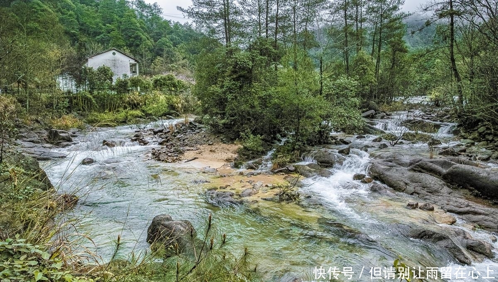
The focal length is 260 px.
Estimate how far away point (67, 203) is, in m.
3.684
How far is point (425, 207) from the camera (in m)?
6.164
